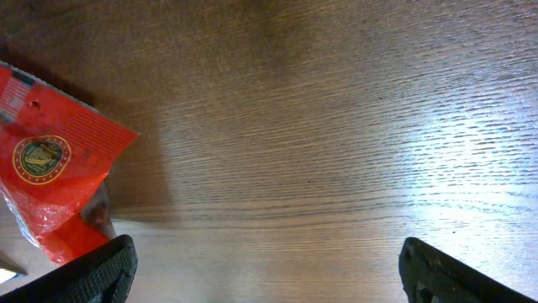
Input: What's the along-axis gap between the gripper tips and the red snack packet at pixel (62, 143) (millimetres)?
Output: 62 millimetres
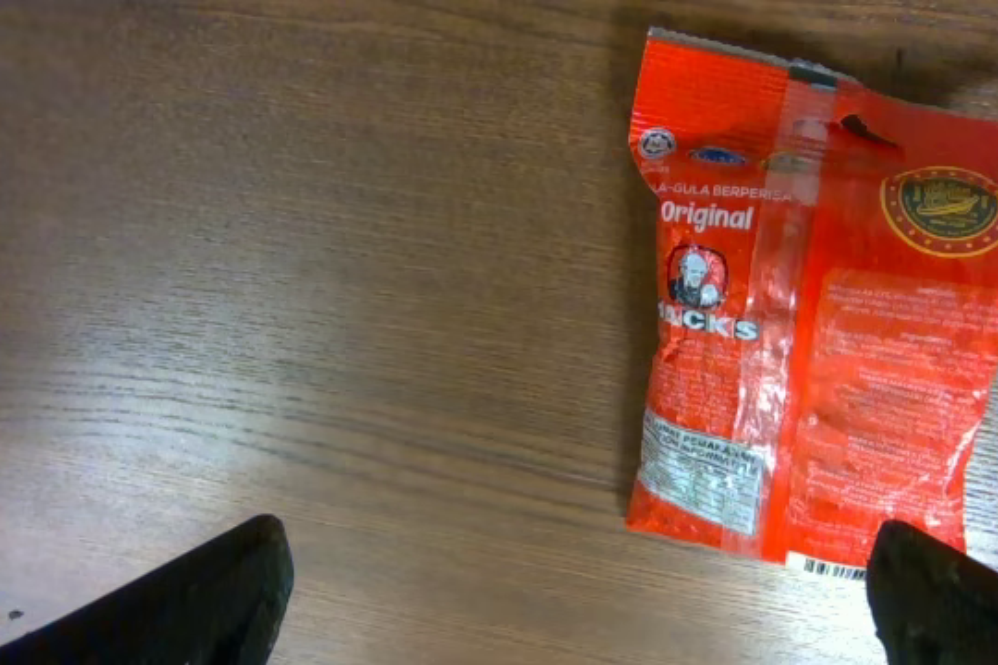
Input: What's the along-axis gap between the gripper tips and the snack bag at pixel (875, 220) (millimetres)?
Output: 66 millimetres
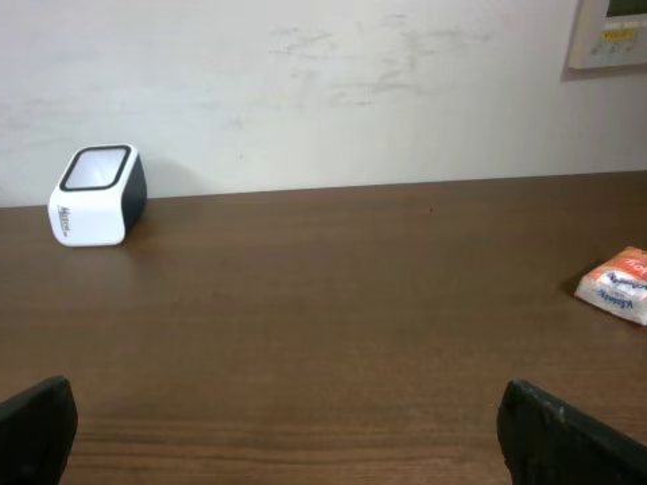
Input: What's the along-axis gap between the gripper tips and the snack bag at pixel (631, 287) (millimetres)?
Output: 226 millimetres
